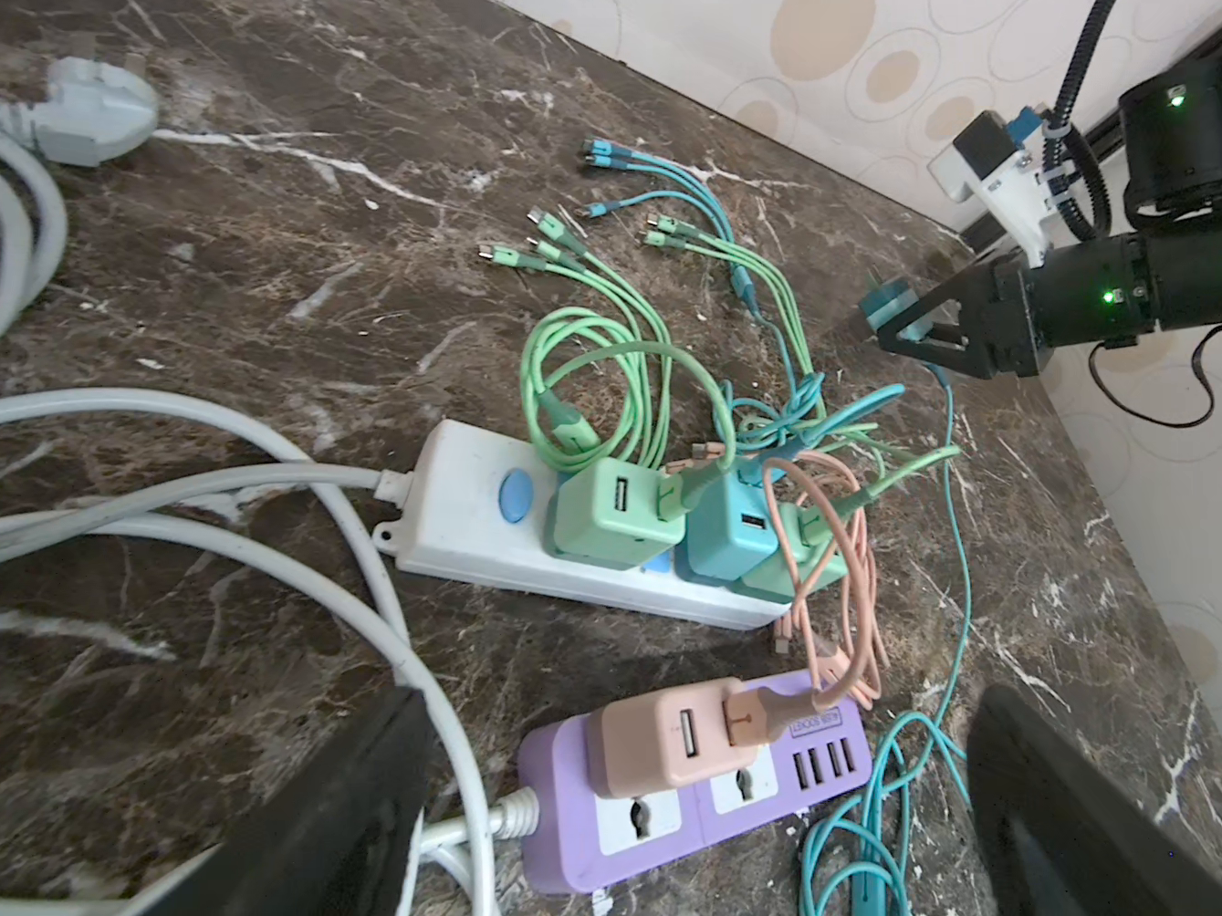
Operator: If the white power strip at pixel [457, 537] is struck on the side facing away from the plug at pixel [658, 738], which way does it get knocked from the camera's view, right or left?
Robot: right
Operator: After turning the printed photo 180 degrees, which side of the plug at pixel [658, 738] is the white power strip at pixel [457, 537] on, left or right?
Robot: right
